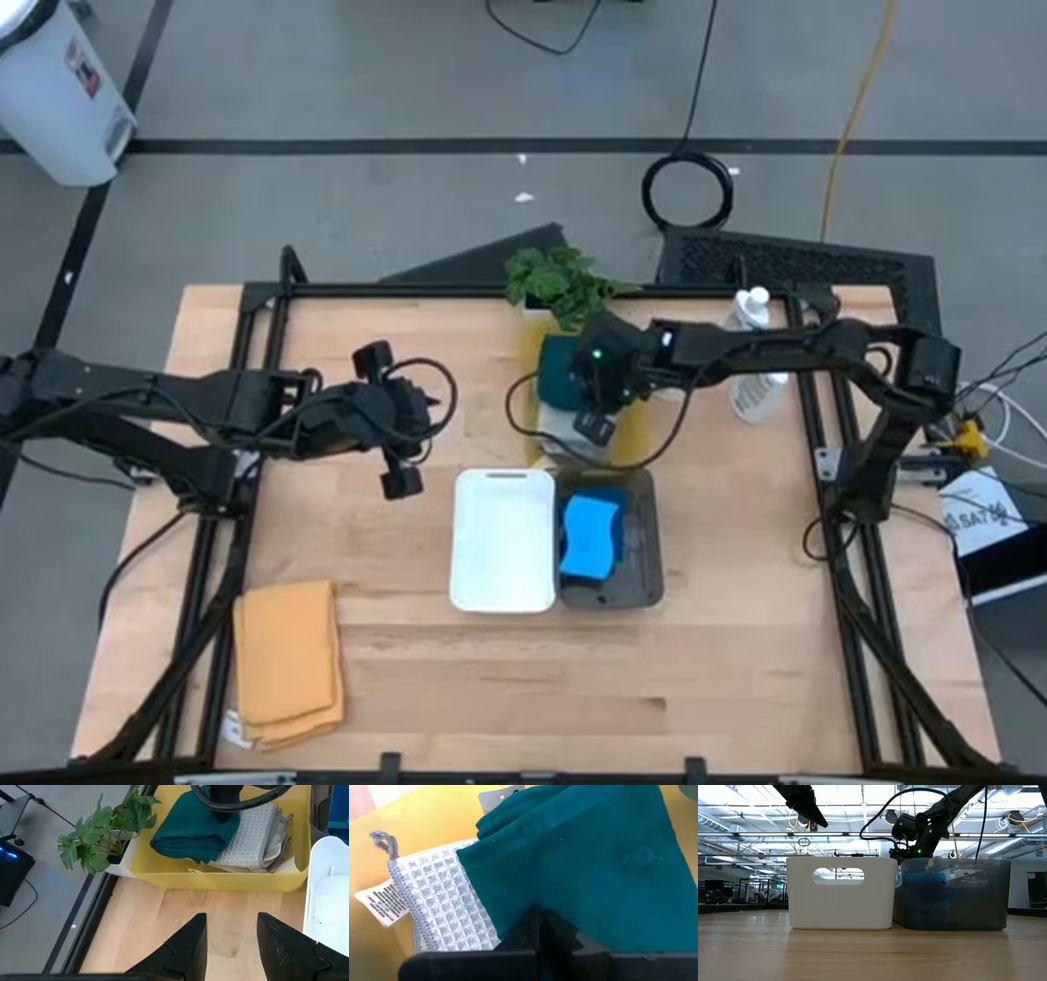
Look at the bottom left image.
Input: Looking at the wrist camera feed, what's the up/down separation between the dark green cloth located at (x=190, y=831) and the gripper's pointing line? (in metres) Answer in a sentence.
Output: Jog 0.005m up.
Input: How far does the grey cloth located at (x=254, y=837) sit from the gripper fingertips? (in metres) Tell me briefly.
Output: 0.232m away.
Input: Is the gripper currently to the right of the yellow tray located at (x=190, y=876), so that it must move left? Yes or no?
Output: yes
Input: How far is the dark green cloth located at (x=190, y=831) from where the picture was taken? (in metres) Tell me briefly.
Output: Depth: 0.330m.
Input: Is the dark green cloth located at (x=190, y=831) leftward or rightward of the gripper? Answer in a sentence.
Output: I'm going with left.
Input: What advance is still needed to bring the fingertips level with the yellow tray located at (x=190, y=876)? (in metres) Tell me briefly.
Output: Still 0.209m.
